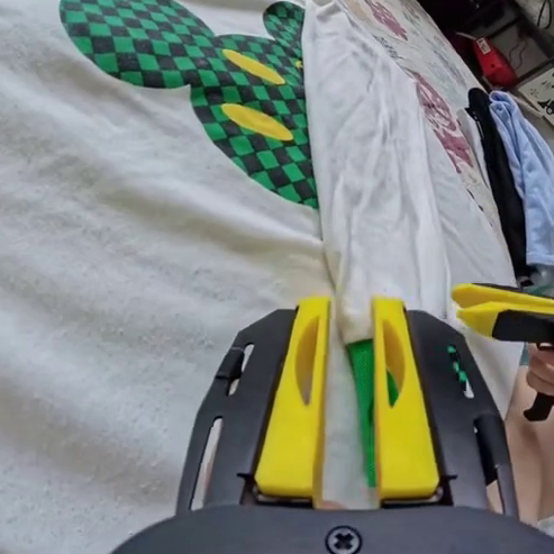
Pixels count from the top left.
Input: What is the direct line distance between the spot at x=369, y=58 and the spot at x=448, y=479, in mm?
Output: 510 mm.
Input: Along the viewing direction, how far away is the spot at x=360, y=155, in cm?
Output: 28.7 cm.
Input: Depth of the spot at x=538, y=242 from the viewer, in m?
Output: 0.492 m.
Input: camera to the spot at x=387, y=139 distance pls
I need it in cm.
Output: 32.5 cm.
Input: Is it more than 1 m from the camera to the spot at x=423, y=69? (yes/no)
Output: No.
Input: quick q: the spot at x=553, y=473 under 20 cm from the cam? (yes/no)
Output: No.
